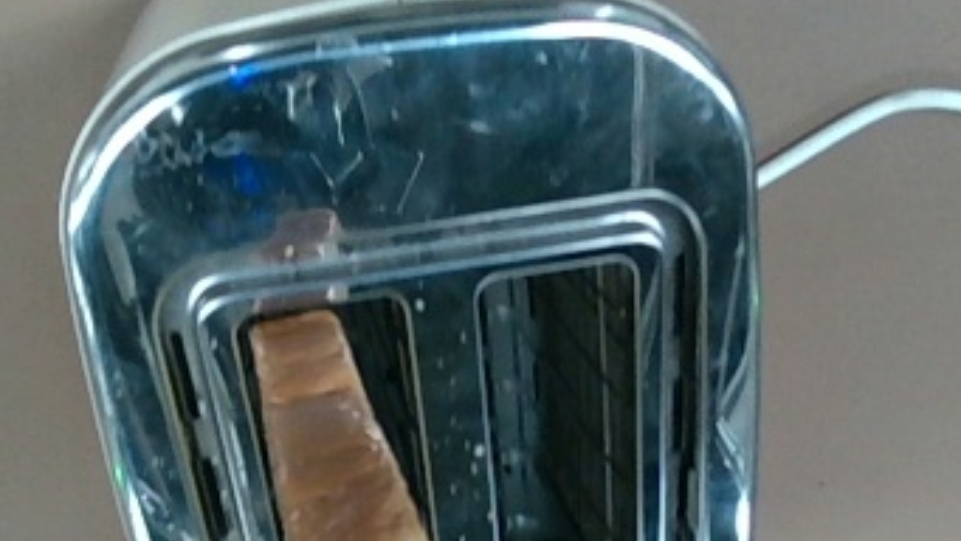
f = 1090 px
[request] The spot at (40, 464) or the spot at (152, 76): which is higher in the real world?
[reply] The spot at (152, 76)
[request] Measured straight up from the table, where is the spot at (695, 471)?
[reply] Approx. 7.0 in
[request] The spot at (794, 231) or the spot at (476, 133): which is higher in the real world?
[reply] The spot at (476, 133)
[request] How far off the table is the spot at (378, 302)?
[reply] Approx. 6.9 in
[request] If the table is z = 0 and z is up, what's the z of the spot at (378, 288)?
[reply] Approx. 7.1 in
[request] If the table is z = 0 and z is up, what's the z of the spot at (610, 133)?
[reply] Approx. 7.1 in
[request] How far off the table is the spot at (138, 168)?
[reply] Approx. 7.1 in
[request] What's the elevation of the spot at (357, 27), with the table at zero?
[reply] Approx. 6.9 in
